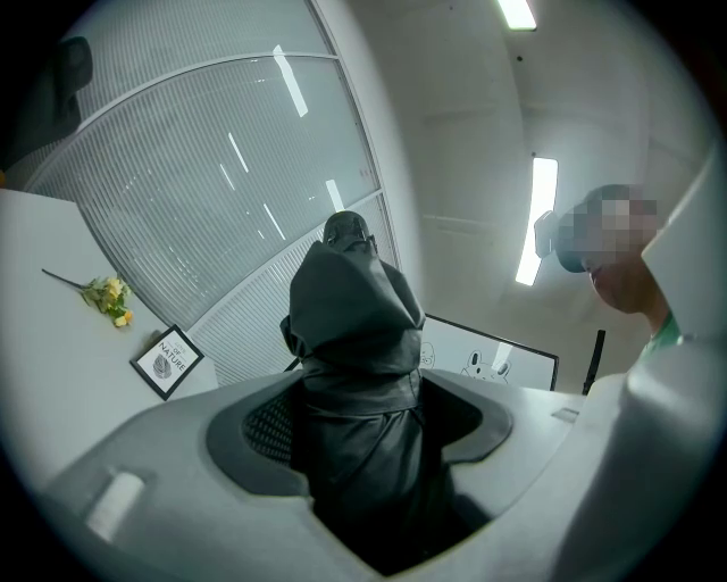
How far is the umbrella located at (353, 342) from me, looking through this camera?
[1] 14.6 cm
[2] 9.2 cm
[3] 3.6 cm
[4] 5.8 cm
2
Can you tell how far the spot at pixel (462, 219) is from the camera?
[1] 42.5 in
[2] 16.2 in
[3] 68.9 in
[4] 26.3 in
3
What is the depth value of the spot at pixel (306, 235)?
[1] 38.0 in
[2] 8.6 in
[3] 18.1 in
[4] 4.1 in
1
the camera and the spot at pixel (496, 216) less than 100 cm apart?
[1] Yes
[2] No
2
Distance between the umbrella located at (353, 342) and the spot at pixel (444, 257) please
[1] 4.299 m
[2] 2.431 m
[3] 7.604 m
2
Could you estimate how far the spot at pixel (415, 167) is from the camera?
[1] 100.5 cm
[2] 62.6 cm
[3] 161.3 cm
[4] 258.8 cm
3
